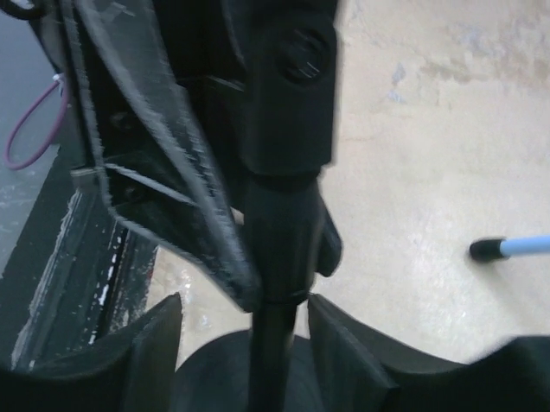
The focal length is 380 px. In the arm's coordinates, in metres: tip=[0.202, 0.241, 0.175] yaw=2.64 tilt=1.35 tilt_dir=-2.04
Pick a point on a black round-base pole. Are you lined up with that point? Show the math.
Black round-base pole: at (484, 250)
Going straight down, the gripper lands at: (244, 304)
Gap right in the picture ≈ 0.175 m
Gap up in the picture ≈ 0.090 m
Picture right, in the arm's axes = (cos(yaw), sin(yaw)) = (cos(2.64), sin(2.64)) = (-0.877, 0.481)
Picture up, in the arm's axes = (-sin(yaw), cos(yaw)) = (-0.481, -0.877)
Move = gap right · picture right + gap up · picture up = 0.175 · (-0.877, 0.481) + 0.090 · (-0.481, -0.877) = (-0.197, 0.005) m
New position = tip + move = (0.202, 0.241) + (-0.197, 0.005) = (0.005, 0.246) m
Distance to move = √((-0.197)² + 0.005²) = 0.197 m
Lined up (within 0.02 m)? 0.197 ≥ 0.02, so no
